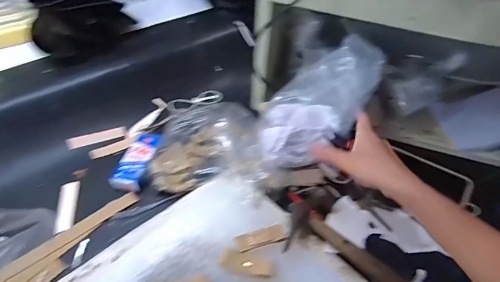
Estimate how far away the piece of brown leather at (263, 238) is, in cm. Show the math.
Opposite edges: (235, 245), (285, 231)
True size ≈ 6.2 cm
Size in pixels = √((285 - 235)² + (245 - 231)²) = 52 px
Focal length ≈ 340 px
Distance = focal length · true size / size in pixels = 340 · 6.2 / 52 = 40.5 cm
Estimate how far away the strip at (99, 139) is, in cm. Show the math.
Opposite edges: (66, 145), (125, 130)
True size ≈ 10.4 cm
Size in pixels = √((125 - 66)² + (145 - 130)²) = 61 px
Distance = focal length · true size / size in pixels = 340 · 10.4 / 61 = 58.0 cm
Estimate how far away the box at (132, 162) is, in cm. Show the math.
Opposite edges: (145, 133), (122, 190)
True size ≈ 9.7 cm
Size in pixels = √((145 - 122)² + (190 - 133)²) = 61 px
Distance = focal length · true size / size in pixels = 340 · 9.7 / 61 = 54.1 cm
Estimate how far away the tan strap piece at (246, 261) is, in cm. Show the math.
Opposite edges: (220, 258), (274, 271)
True size ≈ 6.2 cm
Size in pixels = √((274 - 220)² + (271 - 258)²) = 56 px
Distance = focal length · true size / size in pixels = 340 · 6.2 / 56 = 37.6 cm
